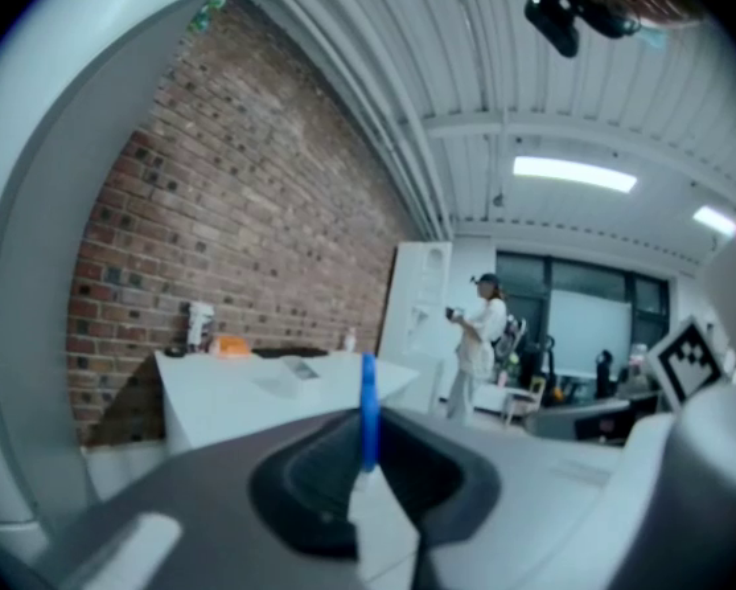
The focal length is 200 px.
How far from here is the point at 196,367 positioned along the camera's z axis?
19.04 inches

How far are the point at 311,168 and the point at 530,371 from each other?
3782 mm

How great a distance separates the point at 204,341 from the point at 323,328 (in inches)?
29.75

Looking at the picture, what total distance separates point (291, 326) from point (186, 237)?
2.174 ft

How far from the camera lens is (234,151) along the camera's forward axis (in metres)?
0.66

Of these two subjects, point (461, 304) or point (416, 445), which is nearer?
point (416, 445)

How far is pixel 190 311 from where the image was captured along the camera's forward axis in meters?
0.57

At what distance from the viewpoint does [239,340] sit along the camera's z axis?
2.362ft

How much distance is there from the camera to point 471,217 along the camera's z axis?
2891 mm

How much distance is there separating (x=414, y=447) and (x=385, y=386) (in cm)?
78.0

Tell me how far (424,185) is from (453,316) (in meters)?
1.38

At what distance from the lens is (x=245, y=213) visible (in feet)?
2.50

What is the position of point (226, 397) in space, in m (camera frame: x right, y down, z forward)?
(-0.345, 0.245, 0.386)

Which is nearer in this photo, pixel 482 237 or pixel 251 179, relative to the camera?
pixel 251 179

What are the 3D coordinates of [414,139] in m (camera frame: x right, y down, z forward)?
(0.459, -1.560, 1.710)

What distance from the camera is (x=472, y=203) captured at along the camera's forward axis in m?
2.55

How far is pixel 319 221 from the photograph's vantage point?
115.6 cm

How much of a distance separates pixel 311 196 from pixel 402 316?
1331 millimetres

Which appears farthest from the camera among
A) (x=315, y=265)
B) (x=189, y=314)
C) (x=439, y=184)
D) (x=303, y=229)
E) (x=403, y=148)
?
(x=439, y=184)

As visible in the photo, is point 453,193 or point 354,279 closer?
point 354,279

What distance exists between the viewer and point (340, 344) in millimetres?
1466

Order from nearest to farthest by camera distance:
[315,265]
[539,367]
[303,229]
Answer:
[303,229]
[315,265]
[539,367]

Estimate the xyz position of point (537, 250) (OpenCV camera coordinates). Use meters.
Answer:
(2.722, -0.758, 2.643)
